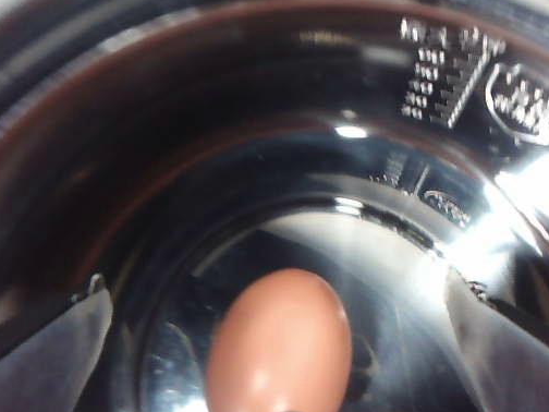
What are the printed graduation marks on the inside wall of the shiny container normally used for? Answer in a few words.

Measuring the fill level

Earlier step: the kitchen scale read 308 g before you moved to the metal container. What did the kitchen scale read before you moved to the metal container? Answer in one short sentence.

The kitchen scale read 308 g.

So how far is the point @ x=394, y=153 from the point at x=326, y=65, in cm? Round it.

4 cm

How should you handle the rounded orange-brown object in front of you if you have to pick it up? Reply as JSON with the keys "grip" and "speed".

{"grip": "gentle", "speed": "slow"}

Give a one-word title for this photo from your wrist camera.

Egg

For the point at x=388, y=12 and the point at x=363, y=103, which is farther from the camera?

the point at x=363, y=103

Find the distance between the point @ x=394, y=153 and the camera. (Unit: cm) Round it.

17 cm

